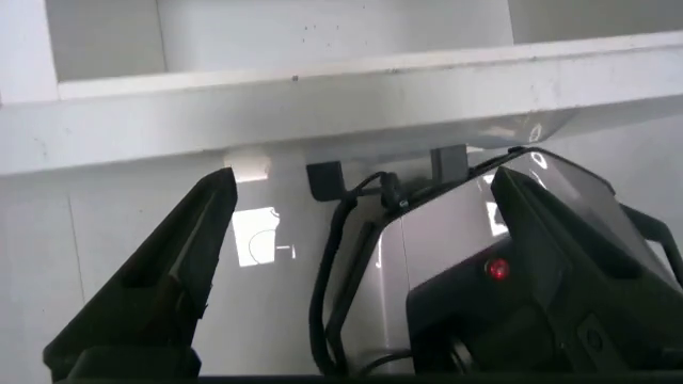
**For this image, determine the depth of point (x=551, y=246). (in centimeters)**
Roughly 9.0 centimeters.

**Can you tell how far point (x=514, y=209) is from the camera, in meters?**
Roughly 0.108 meters from the viewpoint.

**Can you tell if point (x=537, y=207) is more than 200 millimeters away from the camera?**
no

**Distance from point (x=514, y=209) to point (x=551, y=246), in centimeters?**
Somewhere around 2.1 centimeters.

